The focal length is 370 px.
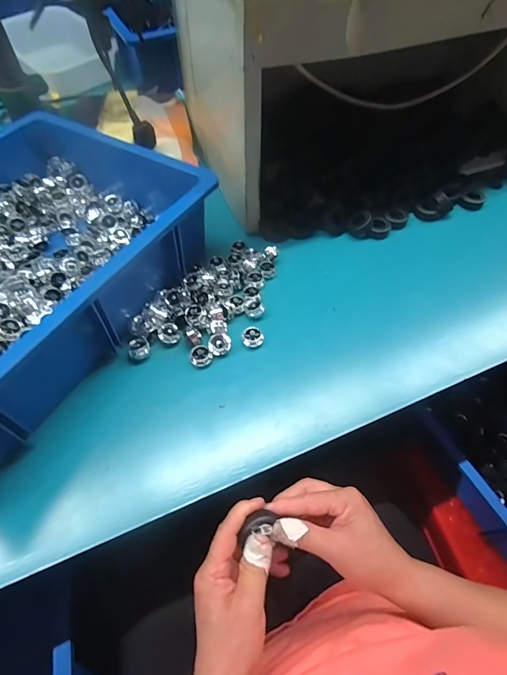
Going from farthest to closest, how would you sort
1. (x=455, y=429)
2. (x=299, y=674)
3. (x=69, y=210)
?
(x=455, y=429)
(x=69, y=210)
(x=299, y=674)

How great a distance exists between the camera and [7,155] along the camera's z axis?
53.7cm

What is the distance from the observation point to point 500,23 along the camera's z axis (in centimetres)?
45.9

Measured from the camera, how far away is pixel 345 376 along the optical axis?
420mm

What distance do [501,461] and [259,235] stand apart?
54.1 centimetres

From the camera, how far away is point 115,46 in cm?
81.0

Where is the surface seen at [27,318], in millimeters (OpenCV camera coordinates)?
(-248, -21, 411)

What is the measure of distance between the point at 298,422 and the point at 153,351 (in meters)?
0.18

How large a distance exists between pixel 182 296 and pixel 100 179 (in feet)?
0.90

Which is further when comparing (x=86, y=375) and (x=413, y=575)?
(x=86, y=375)

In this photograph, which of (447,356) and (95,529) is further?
(447,356)

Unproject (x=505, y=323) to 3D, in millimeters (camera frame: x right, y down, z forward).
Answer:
(327, -18, 485)

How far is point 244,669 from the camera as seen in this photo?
0.931 feet

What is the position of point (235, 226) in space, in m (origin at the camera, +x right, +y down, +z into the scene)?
(-0.027, -0.171, 0.577)

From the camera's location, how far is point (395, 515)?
0.51 m

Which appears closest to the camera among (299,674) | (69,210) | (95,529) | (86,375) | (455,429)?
(299,674)

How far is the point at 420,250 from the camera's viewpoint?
0.56 meters

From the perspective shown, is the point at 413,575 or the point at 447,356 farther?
the point at 447,356

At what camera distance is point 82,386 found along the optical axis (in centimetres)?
41.9

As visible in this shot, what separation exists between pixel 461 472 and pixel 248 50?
61.3cm

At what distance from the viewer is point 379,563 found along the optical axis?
1.037 ft

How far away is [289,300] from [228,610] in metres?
0.33

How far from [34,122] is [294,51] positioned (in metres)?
0.39
